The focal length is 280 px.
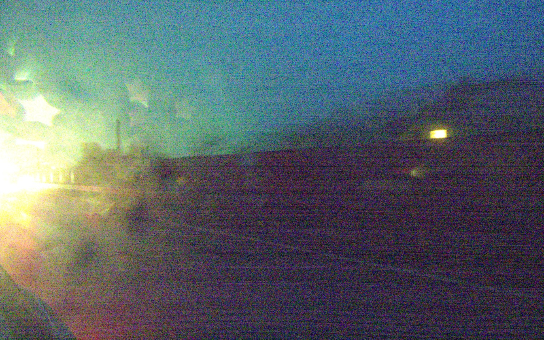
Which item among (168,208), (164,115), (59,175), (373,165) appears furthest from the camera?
(59,175)

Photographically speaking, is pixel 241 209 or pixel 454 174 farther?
pixel 241 209

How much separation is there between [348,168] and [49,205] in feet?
49.3

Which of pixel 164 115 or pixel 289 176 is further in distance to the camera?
pixel 289 176

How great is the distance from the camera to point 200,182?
11.3 metres

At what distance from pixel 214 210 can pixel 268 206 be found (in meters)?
3.42

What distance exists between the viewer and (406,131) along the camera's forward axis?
108 ft

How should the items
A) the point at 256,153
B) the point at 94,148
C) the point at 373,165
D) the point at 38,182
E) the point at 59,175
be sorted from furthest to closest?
the point at 38,182
the point at 59,175
the point at 94,148
the point at 256,153
the point at 373,165

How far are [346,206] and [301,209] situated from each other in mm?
1328

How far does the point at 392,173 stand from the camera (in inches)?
254

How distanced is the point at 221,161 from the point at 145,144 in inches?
252

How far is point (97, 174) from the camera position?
17818mm

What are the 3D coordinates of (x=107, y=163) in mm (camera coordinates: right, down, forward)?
(-9350, -335, 16510)

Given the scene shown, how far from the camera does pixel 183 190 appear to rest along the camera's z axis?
12.3m

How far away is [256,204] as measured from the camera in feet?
26.1

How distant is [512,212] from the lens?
16.7 feet

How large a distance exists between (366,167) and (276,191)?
2914mm

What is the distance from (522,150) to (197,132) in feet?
33.3

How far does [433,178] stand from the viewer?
593 centimetres

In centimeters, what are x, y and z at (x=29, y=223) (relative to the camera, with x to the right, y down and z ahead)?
(-745, 166, 882)

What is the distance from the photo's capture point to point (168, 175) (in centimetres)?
1310

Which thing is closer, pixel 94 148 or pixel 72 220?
pixel 72 220

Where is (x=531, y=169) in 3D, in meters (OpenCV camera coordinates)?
(4.61, 0.00, 4.94)
